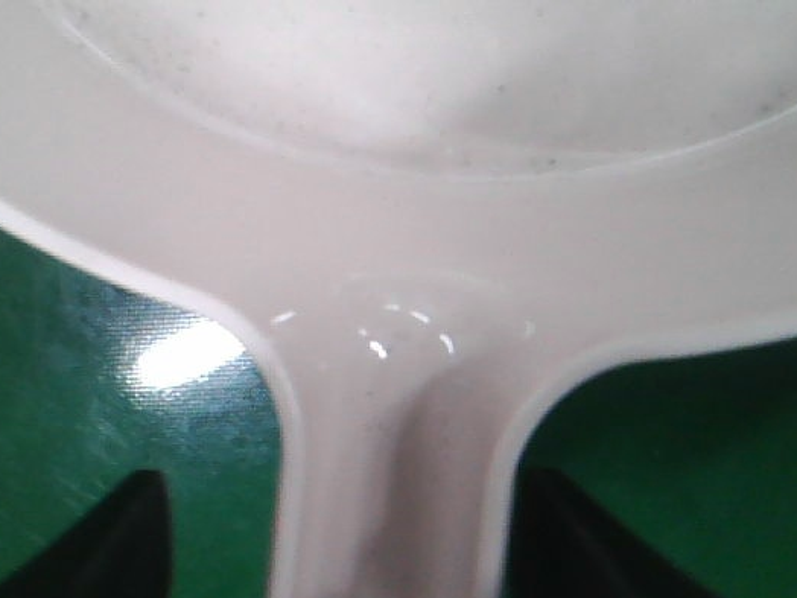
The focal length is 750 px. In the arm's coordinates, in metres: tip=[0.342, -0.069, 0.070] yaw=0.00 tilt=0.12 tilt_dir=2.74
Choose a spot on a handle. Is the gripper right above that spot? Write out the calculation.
Handle: pixel (390, 578)
Spot straight below the gripper: (346, 519)
Gap right in the picture ≈ 0.008 m
Gap up in the picture ≈ 0.005 m, ignoring height (the point only appears below the landing spot because of the viewpoint)
Picture right, in the arm's axes = (cos(yaw), sin(yaw)) = (cos(0.00), sin(0.00)) = (1.000, 0.000)
Picture up, in the arm's axes = (-sin(yaw), cos(yaw)) = (0.000, 1.000)
Move = gap right * picture right + gap up * picture up = 0.008 * (1.000, 0.000) + 0.005 * (0.000, 1.000) = (0.008, 0.005) m
Target = tip + move = (0.342, -0.069) + (0.008, 0.005) = (0.350, -0.064) m
Distance to move = sqrt(0.008^2 + 0.005^2) = 0.009 m
Lined up (within 0.02 m)? 0.009 < 0.02, so yes
